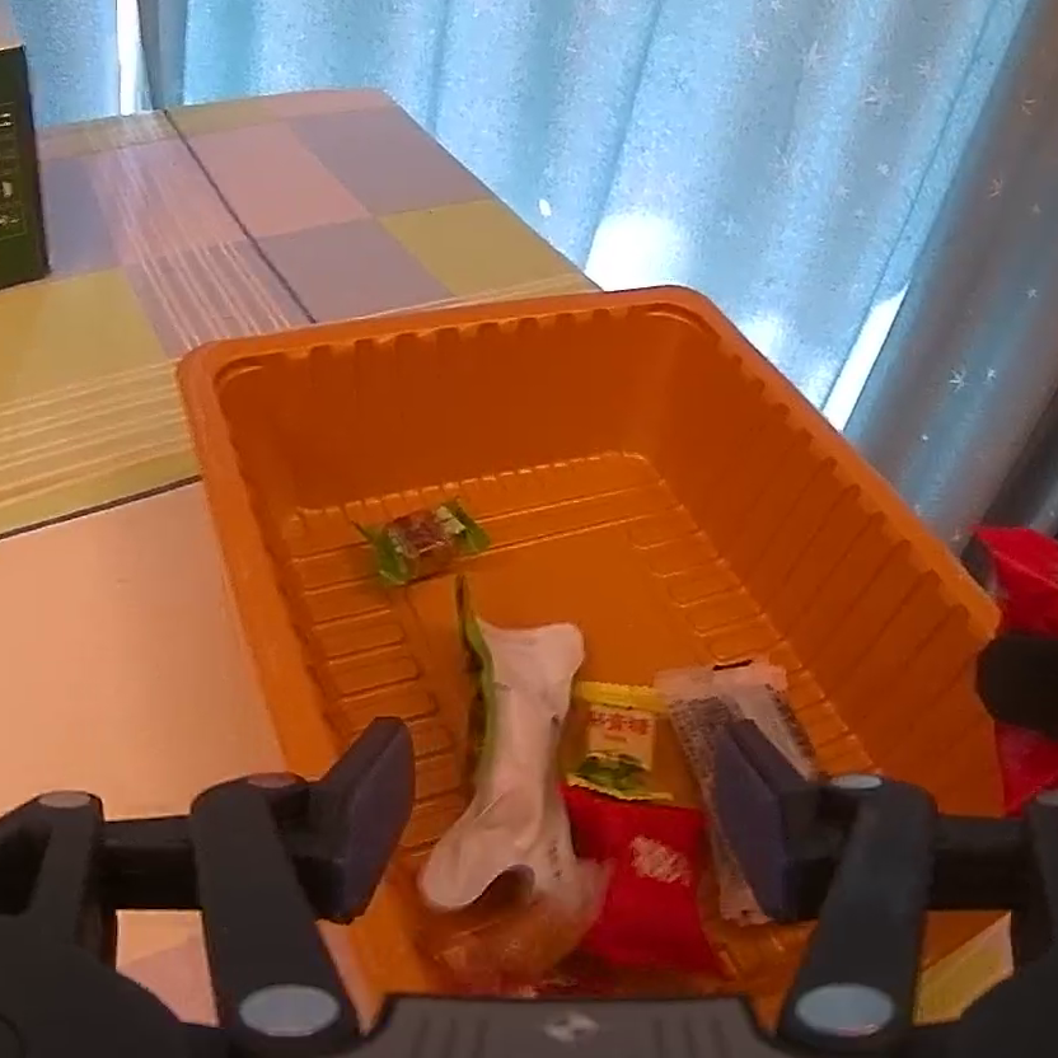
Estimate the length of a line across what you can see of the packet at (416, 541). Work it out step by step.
Physical span ≈ 3.9 cm
Opposite edges: (373, 556), (475, 521)
Apparent span = √((475 - 373)² + (556 - 521)²) = 108 px
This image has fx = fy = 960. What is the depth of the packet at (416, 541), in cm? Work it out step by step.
Distance = focal length · physical span / apparent span = 960 · 3.9 / 108 = 34.7 cm
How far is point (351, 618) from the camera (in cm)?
32.0
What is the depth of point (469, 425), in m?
0.37
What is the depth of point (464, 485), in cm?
37.8
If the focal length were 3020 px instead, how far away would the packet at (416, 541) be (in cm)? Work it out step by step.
Distance = focal length · physical span / apparent span = 3020 · 3.9 / 108 = 109.1 cm
